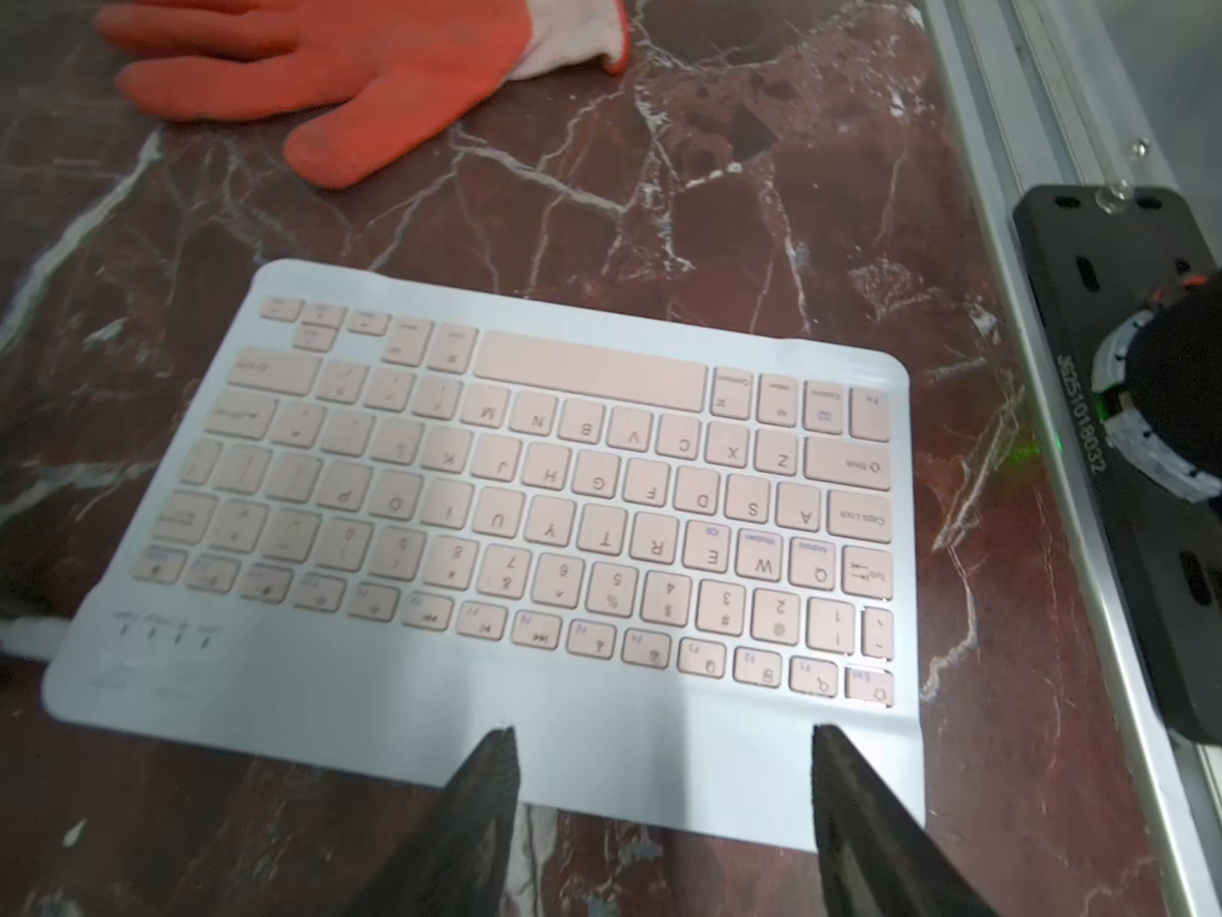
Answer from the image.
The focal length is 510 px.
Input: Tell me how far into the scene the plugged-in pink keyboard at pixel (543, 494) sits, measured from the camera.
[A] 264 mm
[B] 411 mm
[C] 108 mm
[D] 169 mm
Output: [D] 169 mm
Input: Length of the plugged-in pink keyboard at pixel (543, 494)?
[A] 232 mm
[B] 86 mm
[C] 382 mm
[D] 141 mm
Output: [A] 232 mm
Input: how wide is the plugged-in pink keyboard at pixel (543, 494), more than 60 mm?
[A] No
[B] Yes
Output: [B] Yes
